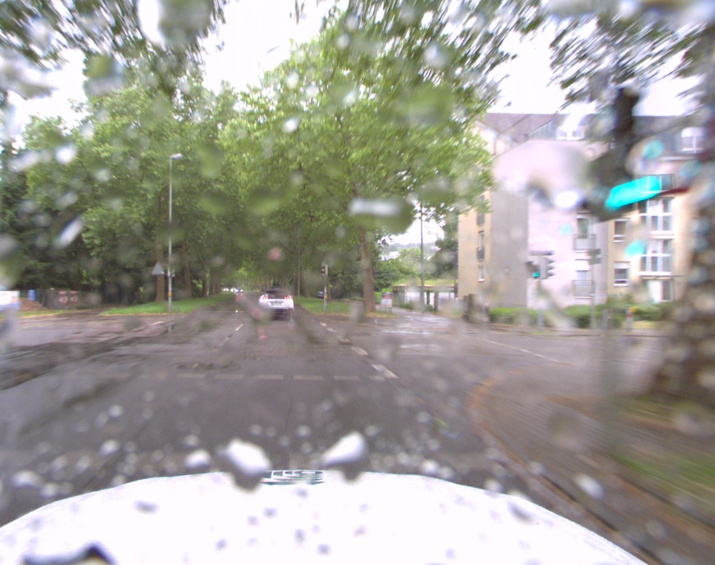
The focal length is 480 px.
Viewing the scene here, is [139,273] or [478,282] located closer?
[478,282]

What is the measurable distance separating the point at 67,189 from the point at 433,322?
29.2 m

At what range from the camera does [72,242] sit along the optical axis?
4140 cm

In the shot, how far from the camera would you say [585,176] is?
494 cm

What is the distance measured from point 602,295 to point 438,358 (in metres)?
6.81

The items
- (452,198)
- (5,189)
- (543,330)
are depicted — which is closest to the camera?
(543,330)

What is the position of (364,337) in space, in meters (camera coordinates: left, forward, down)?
(-0.11, 15.93, 1.77)

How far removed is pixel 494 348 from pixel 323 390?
788cm

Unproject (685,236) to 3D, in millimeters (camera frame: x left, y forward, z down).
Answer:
(-19864, 34032, -2825)

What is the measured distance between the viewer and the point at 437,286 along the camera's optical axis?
60.5 metres

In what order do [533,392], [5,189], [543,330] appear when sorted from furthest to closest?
1. [5,189]
2. [543,330]
3. [533,392]

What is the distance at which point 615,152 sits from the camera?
190 inches

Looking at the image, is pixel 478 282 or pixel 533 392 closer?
pixel 533 392

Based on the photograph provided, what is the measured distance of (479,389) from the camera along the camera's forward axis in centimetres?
826

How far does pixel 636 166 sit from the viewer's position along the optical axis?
4.80 m

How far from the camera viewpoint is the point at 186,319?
22217 mm

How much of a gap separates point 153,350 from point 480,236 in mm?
32783

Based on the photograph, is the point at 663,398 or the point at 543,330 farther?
the point at 543,330

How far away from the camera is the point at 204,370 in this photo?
8645 mm

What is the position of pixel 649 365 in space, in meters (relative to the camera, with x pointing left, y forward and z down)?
(-3.53, 6.69, 1.03)

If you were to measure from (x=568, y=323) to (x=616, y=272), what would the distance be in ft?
66.6

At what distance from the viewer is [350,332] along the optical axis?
56.7 ft

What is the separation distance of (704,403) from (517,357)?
6503 millimetres
